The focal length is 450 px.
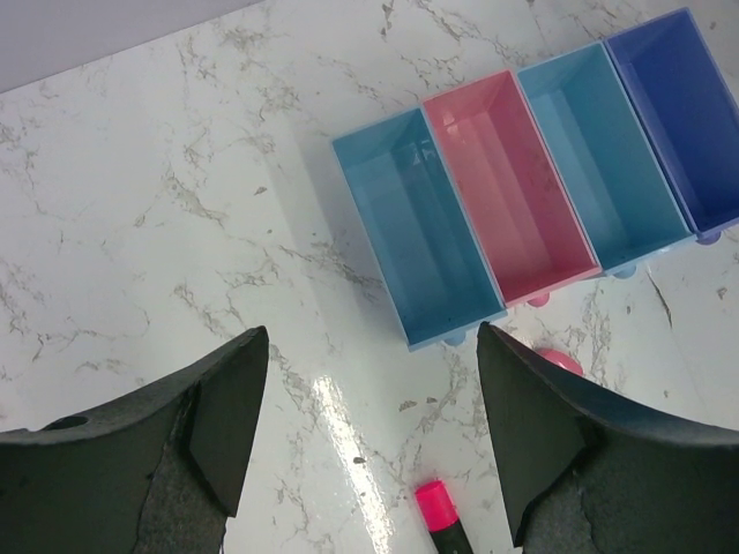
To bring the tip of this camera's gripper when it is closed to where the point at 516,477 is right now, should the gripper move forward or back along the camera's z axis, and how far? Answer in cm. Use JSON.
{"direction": "back", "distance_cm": 4.1}

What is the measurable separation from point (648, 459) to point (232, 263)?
38.0cm

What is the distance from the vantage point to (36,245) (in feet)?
1.31

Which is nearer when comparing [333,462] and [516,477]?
[516,477]

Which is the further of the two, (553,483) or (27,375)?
(27,375)

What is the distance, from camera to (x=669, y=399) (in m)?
0.39

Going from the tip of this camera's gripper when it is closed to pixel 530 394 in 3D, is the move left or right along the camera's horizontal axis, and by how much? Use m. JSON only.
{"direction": "right", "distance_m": 0.035}

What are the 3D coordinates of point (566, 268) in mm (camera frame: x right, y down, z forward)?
(156, -8, 371)

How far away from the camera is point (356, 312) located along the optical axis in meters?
0.40

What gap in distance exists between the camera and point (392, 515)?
38.1 cm

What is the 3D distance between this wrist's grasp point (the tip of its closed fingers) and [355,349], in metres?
0.25

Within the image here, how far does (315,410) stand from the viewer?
1.274ft

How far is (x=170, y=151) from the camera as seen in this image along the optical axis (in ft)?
1.34

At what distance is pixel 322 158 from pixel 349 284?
0.381ft

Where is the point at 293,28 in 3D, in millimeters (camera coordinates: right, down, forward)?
(-76, -233, 418)

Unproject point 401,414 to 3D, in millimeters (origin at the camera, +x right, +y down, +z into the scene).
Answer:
(22, 117, 388)

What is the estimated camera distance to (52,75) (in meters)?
0.42

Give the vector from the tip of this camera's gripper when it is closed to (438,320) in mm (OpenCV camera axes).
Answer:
(55, 17, 241)

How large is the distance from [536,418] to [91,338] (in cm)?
41.2

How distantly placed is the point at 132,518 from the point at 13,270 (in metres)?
0.44

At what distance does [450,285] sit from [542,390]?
0.996 feet

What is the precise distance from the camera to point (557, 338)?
15.49 inches

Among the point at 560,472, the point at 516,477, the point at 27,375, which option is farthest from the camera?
the point at 27,375

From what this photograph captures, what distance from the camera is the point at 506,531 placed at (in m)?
0.38

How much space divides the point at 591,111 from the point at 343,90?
21.7 centimetres

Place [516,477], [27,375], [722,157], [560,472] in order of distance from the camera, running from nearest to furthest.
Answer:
1. [560,472]
2. [516,477]
3. [722,157]
4. [27,375]
